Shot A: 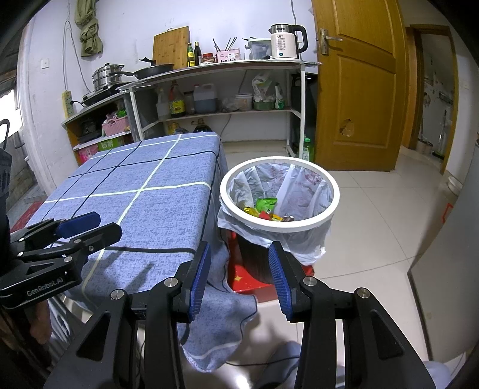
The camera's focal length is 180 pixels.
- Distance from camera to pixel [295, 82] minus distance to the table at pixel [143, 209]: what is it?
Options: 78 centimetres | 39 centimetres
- 78 centimetres
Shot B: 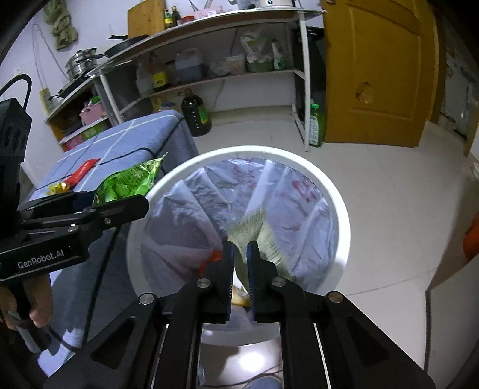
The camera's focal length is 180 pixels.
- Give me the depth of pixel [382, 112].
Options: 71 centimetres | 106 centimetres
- 71 centimetres
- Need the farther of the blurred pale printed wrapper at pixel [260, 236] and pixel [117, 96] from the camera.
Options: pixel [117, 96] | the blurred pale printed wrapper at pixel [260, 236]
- pixel [117, 96]
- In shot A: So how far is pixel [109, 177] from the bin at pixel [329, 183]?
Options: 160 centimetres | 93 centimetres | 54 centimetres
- 54 centimetres
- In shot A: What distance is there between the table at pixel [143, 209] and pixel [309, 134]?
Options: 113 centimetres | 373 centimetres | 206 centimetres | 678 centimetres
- 113 centimetres
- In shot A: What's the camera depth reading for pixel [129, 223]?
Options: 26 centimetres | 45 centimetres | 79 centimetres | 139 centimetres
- 26 centimetres
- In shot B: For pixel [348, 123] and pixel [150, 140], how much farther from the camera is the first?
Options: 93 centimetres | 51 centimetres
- 51 centimetres
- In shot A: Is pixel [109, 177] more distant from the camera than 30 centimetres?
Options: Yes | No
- Yes
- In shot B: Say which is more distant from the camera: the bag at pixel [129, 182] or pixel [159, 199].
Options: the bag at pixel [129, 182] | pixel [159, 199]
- pixel [159, 199]
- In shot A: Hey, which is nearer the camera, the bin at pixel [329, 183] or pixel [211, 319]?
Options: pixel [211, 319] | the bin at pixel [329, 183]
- pixel [211, 319]
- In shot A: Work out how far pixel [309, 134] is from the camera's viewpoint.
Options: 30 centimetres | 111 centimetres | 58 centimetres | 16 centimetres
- 111 centimetres
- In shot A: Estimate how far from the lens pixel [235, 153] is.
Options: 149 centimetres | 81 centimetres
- 149 centimetres
